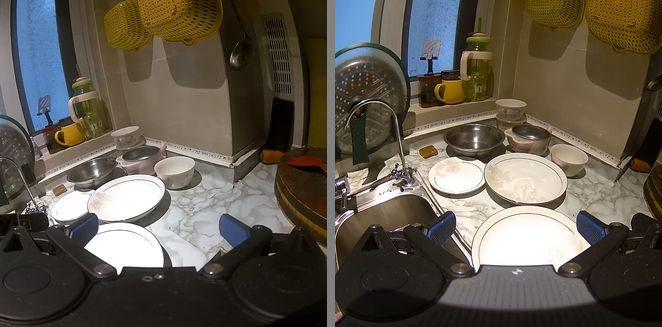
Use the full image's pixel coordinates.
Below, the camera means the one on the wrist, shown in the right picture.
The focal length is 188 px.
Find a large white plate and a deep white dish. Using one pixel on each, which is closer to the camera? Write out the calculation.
Large white plate: pixel (525, 236), depth ≈ 33.3 cm
Deep white dish: pixel (525, 178), depth ≈ 49.5 cm
Compare the depths: 33.3 < 49.5
Answer: large white plate
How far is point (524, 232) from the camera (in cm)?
33.9
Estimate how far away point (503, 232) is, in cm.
32.9
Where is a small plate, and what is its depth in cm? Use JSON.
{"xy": [457, 174], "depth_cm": 47.9}
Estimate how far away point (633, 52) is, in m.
0.355
